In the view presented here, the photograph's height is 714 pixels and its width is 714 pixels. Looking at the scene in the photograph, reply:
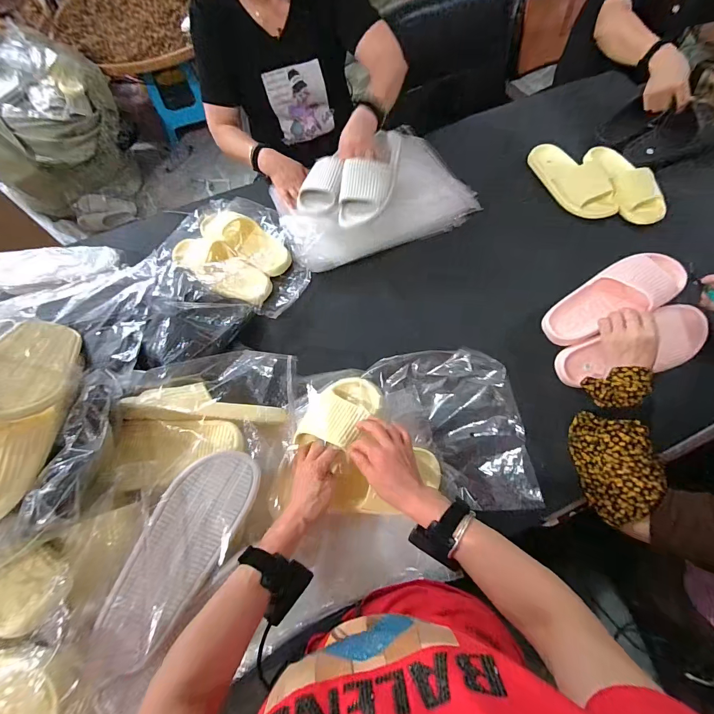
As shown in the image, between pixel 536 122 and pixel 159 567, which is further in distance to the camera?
pixel 536 122

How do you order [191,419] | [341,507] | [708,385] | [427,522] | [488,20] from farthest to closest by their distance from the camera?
[488,20] → [708,385] → [341,507] → [191,419] → [427,522]

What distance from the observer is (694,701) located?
2.254 ft

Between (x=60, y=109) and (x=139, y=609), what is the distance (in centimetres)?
205.8

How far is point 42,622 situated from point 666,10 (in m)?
2.092

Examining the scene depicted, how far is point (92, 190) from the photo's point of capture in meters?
1.738

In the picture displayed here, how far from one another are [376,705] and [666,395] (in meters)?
0.838

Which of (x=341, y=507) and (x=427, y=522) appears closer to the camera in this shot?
(x=427, y=522)

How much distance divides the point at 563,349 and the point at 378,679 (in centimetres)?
62.1

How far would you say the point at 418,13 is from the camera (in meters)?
1.139

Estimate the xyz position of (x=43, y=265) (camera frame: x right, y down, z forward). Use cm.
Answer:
(-68.9, -20.0, 77.5)

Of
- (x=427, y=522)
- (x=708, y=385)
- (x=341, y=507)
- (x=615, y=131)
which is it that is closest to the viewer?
(x=427, y=522)

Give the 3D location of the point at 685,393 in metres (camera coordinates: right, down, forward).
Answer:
(0.671, 0.075, 0.720)

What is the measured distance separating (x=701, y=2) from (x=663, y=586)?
1.882 meters

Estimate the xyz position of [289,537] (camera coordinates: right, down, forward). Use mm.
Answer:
(-86, 229, 445)

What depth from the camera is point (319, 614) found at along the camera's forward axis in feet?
1.695

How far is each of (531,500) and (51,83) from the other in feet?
7.505

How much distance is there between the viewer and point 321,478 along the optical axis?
1.590 feet

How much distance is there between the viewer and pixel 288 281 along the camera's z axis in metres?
0.805

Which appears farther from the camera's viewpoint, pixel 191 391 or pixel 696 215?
pixel 696 215

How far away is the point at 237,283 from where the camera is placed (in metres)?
0.752

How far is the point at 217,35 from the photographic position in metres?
0.871

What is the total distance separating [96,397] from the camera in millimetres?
481
